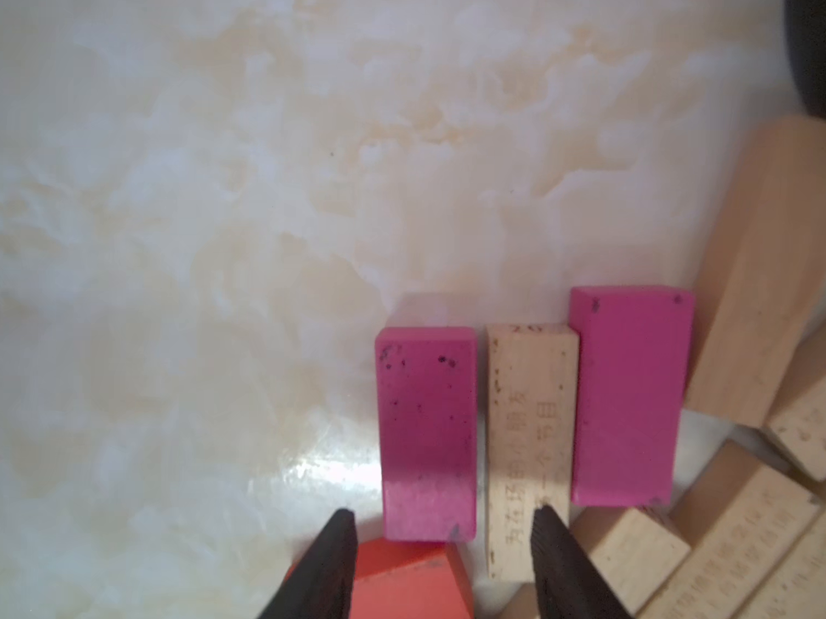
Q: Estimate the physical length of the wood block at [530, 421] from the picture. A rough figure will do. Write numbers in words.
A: seventy-eight millimetres
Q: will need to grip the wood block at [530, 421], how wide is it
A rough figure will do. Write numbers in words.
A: twenty-six millimetres
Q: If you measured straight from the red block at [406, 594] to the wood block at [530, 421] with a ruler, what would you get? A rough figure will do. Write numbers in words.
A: sixty-nine millimetres
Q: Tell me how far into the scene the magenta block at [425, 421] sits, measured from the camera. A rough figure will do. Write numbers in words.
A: one hundred eight millimetres
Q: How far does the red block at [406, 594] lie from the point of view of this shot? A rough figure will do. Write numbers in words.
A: one hundred twenty-two millimetres
